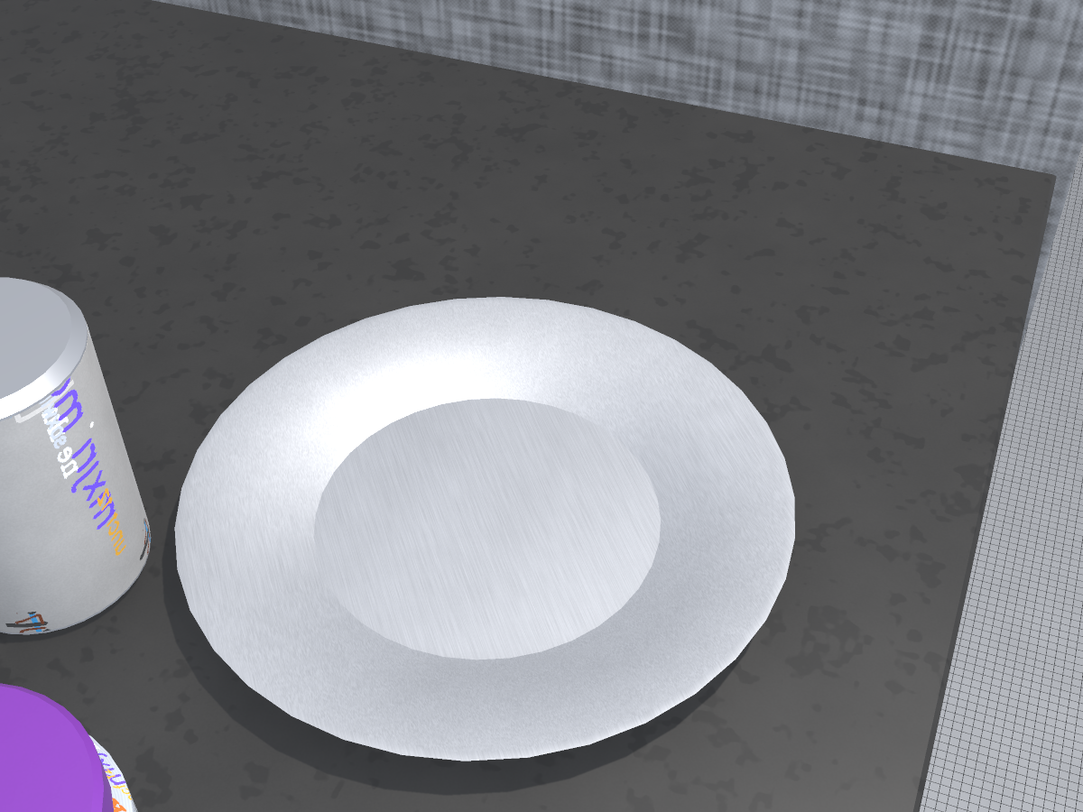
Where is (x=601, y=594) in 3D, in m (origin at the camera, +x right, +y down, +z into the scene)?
(0.022, 0.068, 0.508)

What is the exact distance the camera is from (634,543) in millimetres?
525

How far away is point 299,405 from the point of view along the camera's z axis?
56.8cm

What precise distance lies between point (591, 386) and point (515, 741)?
177 mm

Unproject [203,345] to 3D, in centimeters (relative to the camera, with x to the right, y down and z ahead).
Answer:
(-14.8, -2.7, 61.5)

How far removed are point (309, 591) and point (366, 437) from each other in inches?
3.23

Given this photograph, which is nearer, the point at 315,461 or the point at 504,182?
the point at 315,461

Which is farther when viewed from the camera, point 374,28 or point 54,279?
point 374,28

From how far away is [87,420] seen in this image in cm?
46.1

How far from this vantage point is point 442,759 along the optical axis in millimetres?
464

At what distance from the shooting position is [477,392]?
0.584 meters

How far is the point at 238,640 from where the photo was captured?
1.575 feet

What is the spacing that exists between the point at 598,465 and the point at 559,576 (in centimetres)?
5.9

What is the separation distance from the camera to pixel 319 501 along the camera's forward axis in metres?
0.543

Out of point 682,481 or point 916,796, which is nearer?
point 916,796

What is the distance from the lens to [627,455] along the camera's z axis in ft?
1.832

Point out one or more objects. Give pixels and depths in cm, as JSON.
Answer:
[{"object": "plate", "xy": [485, 529], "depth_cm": 53.1}]

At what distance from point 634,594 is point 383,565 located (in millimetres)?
93
